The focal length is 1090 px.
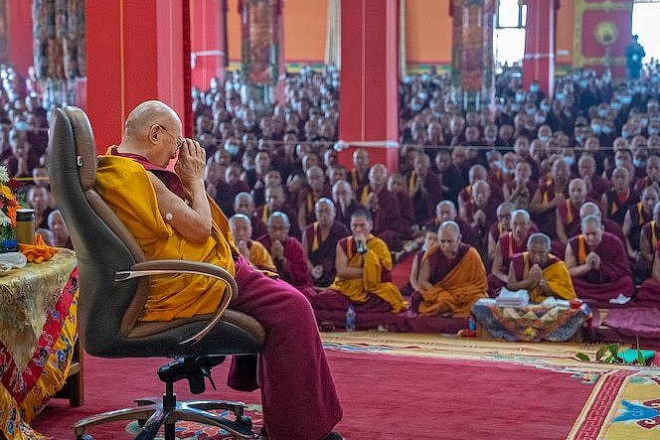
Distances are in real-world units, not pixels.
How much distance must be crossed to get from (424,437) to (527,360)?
5.22ft

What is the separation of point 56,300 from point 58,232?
492cm

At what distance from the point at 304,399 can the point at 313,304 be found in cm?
434

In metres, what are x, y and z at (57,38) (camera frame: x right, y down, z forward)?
(-3.13, -2.08, 12.51)

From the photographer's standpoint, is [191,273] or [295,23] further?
[295,23]

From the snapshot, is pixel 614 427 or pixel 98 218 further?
pixel 614 427

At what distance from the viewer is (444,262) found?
7.96 metres

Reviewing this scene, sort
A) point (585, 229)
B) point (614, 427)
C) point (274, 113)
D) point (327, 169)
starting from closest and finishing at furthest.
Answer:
1. point (614, 427)
2. point (585, 229)
3. point (327, 169)
4. point (274, 113)

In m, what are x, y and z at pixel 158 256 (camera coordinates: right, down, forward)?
(-0.55, 0.12, 3.50)

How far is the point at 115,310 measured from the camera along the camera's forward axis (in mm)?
3473

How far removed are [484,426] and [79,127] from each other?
181 cm

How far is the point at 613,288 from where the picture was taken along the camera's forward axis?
8.25 m

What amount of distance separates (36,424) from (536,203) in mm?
7035

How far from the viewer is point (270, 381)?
3.60 meters

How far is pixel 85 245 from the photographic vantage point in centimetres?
343

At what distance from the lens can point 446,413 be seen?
13.8ft

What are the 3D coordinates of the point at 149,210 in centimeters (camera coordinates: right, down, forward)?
(-57, -3, 345)

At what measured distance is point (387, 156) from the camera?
36.9ft

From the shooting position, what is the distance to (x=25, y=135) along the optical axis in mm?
12340

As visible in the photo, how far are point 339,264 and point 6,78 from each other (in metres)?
12.7

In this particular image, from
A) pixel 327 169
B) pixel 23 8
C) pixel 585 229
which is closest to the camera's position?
pixel 585 229

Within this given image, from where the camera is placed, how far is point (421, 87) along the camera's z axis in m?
19.4

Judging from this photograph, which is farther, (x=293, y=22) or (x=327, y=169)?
(x=293, y=22)
